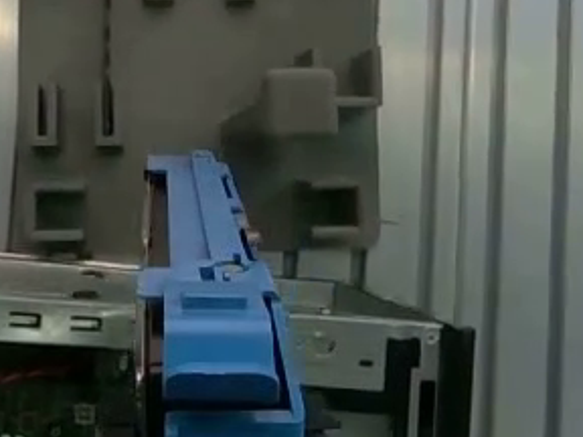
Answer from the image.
> how far apart the grey fixture plate at (201, 53) and the spot at pixel (156, 409)
Measure in cm.
My estimate is 35.2 centimeters.
> The grey fixture plate at (201, 53) — depth? Measure in cm.
Maybe 45.6 centimeters.
> So how far away from us is the spot at pixel (513, 233) in this picture? Measure in cm.
I'd estimate 50.6 centimeters.
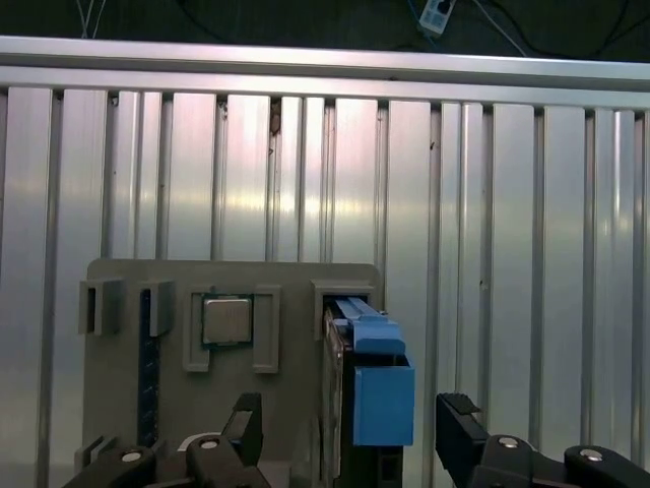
> how far apart the disk at (382, 391) and the processor chip at (226, 320)
Measure in cm.
My estimate is 16.4 centimeters.
> The processor chip at (226, 320) — depth? Measure in cm.
Maybe 27.5 centimeters.
> So how far away from us is the spot at pixel (623, 158) in this picture? Measure in cm.
I'd estimate 30.7 centimeters.
